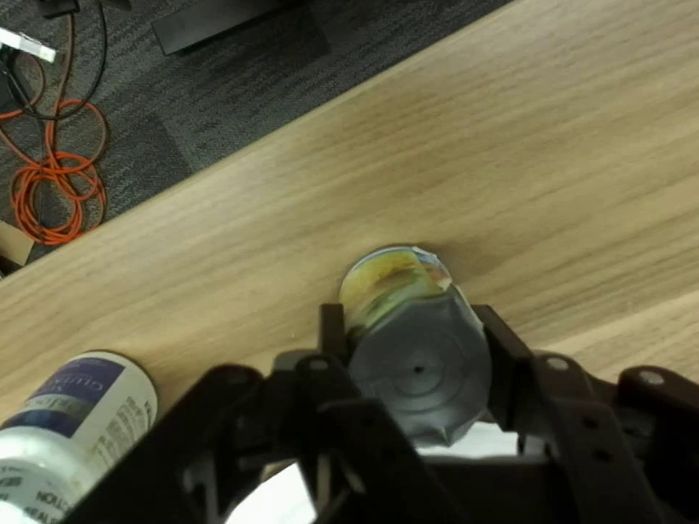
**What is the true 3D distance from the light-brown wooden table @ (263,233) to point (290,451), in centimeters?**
10.3 cm

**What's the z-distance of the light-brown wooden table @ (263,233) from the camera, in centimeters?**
20.4 cm

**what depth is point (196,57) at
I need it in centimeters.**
117.7 cm

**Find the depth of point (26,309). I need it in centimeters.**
21.4 cm

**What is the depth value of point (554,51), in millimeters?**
186 mm

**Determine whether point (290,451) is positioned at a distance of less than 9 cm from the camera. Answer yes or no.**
No

